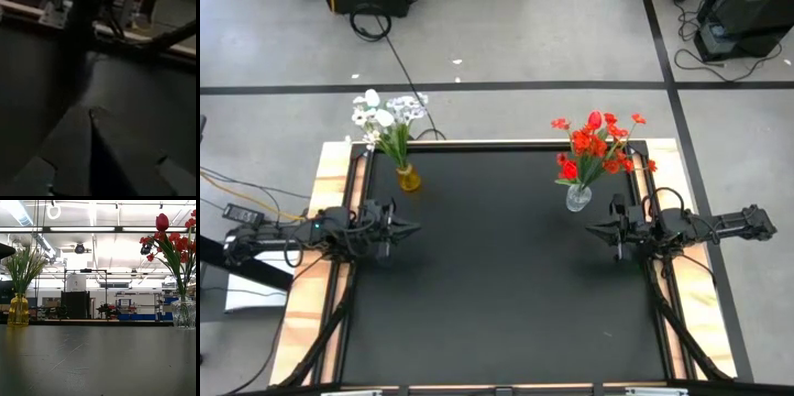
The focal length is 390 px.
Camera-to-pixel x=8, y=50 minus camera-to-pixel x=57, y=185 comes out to 565 millimeters.
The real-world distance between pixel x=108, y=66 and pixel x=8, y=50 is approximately 175 millimeters.
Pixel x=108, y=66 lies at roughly 689 millimeters from the camera.
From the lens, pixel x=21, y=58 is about 613 millimeters away.
